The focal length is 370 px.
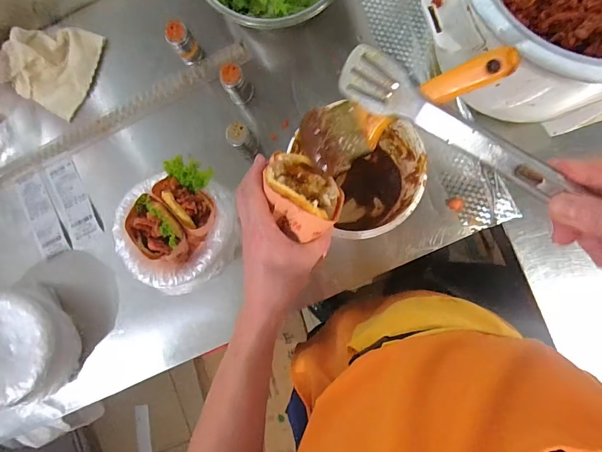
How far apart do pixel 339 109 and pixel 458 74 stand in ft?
0.319

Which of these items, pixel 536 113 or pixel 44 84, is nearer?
pixel 536 113

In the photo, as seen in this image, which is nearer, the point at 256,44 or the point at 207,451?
the point at 207,451

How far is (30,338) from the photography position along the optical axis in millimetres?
584

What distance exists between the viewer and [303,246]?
410mm

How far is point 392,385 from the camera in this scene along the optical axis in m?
0.309

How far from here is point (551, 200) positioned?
0.868 feet

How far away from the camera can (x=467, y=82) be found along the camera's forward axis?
10.60 inches

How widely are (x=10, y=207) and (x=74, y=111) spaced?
21.6 cm

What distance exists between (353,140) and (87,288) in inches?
23.28

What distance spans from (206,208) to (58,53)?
16.91 inches

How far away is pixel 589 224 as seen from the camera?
9.70 inches

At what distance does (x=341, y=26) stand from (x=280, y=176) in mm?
462

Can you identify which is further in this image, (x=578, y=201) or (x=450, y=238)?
(x=450, y=238)

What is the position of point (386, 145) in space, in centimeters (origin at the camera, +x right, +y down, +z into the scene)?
(13.9, -13.1, 60.6)

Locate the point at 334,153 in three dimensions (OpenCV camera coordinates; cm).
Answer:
(3.0, -6.6, 34.0)

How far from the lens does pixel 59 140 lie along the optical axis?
2.274 feet

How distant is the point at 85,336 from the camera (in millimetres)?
671

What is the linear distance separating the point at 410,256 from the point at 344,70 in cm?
40.8

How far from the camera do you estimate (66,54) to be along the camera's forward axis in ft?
2.238

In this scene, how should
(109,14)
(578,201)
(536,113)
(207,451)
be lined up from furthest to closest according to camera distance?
(109,14)
(536,113)
(207,451)
(578,201)

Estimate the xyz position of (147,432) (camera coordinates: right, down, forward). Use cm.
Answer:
(-58.5, 78.8, 141.5)

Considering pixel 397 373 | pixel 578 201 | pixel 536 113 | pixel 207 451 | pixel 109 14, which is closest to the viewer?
pixel 578 201
